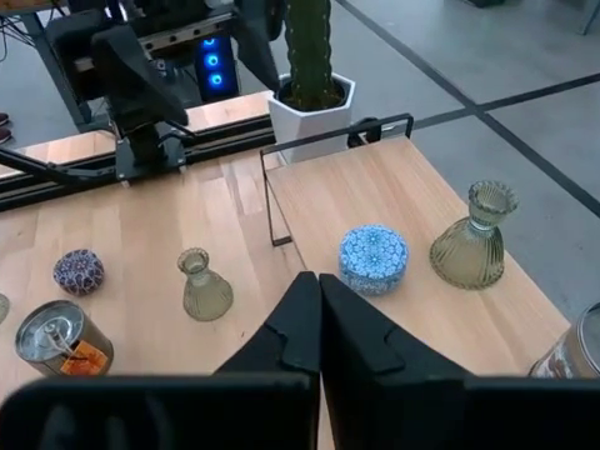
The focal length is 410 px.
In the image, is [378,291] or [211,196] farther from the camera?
[211,196]

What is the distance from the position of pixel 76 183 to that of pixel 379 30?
2.801 metres

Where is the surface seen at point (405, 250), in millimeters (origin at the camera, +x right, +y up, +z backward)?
(95, -23, -371)

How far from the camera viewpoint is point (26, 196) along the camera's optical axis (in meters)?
0.692

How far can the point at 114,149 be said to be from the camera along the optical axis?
0.789 m

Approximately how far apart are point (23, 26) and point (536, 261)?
2206 millimetres

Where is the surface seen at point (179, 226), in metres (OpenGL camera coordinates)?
(-0.197, -0.003, -0.651)

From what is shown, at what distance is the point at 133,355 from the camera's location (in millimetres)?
508

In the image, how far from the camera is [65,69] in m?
0.275

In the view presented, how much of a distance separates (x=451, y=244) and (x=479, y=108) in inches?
84.74

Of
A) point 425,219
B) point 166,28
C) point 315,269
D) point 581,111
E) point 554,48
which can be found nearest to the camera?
point 166,28

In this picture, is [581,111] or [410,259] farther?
[581,111]

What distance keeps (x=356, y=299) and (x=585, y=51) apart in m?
3.306

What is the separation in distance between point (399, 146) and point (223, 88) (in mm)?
2032

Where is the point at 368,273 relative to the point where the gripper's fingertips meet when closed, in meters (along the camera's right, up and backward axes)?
(0.053, -0.024, -0.247)

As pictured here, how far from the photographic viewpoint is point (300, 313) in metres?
0.080

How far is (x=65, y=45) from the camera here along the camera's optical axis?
0.862 ft

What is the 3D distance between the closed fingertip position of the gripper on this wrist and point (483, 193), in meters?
0.282

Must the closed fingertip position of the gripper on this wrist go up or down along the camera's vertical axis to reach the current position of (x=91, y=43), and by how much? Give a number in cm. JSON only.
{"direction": "up", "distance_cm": 14.0}

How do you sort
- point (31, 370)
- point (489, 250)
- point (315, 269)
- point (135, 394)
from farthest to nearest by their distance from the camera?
1. point (31, 370)
2. point (315, 269)
3. point (489, 250)
4. point (135, 394)

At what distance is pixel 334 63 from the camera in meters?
2.679

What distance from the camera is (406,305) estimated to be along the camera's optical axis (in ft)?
1.244

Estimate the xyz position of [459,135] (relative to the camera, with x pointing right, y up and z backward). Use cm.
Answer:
(81.4, 45.8, -210.6)

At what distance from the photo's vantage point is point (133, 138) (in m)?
0.690

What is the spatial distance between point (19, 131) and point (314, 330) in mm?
2699

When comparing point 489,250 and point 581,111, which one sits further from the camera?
point 581,111

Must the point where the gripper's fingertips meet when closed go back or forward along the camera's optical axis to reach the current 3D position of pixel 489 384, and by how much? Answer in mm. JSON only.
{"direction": "back", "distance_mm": 73}
